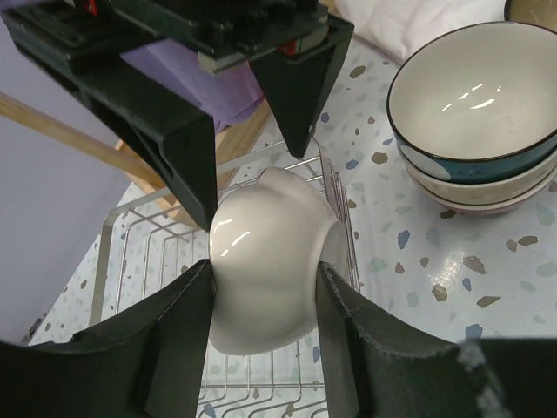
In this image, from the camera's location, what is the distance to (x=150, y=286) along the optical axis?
1.686 feet

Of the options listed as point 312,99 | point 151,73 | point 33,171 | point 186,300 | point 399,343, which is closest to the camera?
point 399,343

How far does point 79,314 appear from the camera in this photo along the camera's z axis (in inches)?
23.10

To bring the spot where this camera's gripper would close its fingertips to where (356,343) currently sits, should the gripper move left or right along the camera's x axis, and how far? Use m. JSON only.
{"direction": "right", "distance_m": 0.023}

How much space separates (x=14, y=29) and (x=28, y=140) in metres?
0.472

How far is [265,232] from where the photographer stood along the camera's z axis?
138 mm

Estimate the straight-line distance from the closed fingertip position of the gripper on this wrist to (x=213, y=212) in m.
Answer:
0.043

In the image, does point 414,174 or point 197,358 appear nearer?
point 197,358

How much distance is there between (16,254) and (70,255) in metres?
0.084

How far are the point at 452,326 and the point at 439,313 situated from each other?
15 millimetres

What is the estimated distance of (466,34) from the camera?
9.56 inches

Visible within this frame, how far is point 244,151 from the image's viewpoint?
0.483m

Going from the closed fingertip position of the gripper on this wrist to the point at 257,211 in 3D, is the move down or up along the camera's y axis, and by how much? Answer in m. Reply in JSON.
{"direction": "up", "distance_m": 0.025}

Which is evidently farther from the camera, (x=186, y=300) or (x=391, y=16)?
(x=391, y=16)

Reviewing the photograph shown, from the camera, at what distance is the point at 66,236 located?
62.2cm

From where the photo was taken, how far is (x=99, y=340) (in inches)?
2.57

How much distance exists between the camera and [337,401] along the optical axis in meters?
0.090

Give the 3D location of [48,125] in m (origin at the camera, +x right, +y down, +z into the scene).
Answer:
(-0.271, -0.099, 0.386)

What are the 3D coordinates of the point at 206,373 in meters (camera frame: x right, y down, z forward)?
(-0.095, 0.198, 0.413)

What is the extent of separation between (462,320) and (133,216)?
520mm

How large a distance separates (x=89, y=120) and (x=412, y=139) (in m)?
0.534

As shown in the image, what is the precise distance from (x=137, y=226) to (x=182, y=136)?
0.500 meters

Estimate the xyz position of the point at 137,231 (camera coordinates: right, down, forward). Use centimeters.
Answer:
(-24.6, 3.3, 57.0)

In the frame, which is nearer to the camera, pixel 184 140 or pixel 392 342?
pixel 392 342

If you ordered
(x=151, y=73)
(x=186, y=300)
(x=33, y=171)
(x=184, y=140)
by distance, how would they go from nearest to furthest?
(x=186, y=300), (x=184, y=140), (x=151, y=73), (x=33, y=171)

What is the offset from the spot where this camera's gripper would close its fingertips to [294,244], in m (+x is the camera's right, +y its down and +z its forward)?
(0.013, -0.011, -0.007)

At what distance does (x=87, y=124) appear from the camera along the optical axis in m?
0.559
